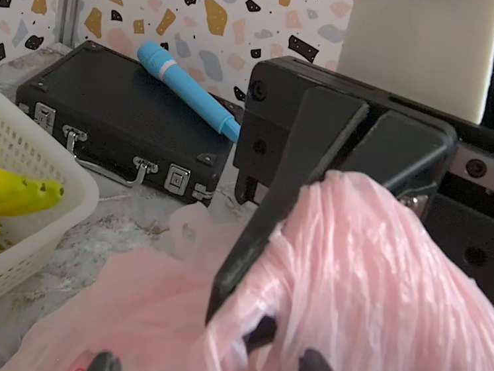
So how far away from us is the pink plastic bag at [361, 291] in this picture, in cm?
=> 9.2 centimetres
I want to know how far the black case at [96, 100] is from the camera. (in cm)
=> 62.0 centimetres
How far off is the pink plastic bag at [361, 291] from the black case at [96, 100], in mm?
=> 565 millimetres
